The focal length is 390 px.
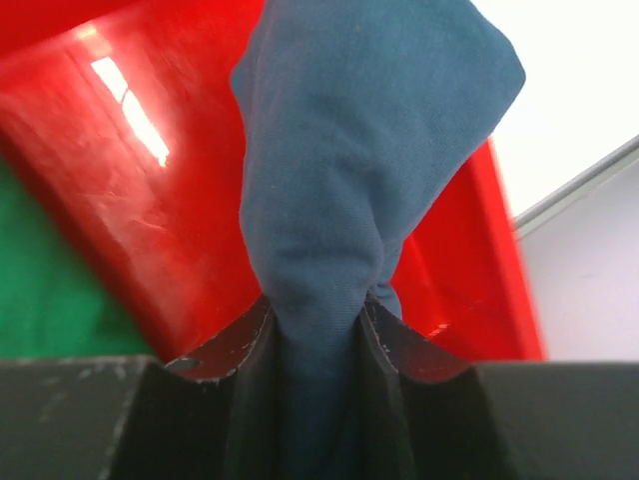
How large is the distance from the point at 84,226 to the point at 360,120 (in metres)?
0.162

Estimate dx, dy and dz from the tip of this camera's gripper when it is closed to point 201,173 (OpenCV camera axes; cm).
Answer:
(-6.3, -5.6, 6.2)

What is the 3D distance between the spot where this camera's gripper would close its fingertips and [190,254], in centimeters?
10.3

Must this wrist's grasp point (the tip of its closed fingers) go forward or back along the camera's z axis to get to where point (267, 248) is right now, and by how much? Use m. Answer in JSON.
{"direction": "back", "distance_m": 0.043}

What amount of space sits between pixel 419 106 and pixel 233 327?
0.264ft

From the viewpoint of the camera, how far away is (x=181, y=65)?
19.4 cm

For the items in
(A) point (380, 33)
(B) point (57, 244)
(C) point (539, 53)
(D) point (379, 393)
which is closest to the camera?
(D) point (379, 393)

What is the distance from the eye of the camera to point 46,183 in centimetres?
18.5

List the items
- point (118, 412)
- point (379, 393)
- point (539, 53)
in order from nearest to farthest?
point (118, 412) → point (379, 393) → point (539, 53)

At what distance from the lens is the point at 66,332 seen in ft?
0.573

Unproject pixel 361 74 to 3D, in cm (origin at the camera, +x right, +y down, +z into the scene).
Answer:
(1.2, -4.5, 10.3)

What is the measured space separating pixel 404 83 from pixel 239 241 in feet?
0.488

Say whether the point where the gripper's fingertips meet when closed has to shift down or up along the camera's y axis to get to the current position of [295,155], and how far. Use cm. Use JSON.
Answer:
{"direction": "up", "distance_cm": 4.1}

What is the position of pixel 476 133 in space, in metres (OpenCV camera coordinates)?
(0.050, -0.034, 0.118)

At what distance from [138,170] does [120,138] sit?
18 mm

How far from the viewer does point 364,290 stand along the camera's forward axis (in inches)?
4.38

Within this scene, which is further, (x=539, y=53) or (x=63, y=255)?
(x=539, y=53)

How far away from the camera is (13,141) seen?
0.579 ft

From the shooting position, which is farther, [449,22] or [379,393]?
[449,22]

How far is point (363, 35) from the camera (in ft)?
0.334

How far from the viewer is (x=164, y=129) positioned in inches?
7.85

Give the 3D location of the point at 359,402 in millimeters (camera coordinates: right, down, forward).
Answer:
(12, 45, 106)

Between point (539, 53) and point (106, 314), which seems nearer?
point (106, 314)

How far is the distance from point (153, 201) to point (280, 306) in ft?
0.435

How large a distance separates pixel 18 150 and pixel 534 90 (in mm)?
318

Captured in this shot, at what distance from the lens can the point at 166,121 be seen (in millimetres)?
199

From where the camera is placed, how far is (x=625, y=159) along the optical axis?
0.311 meters
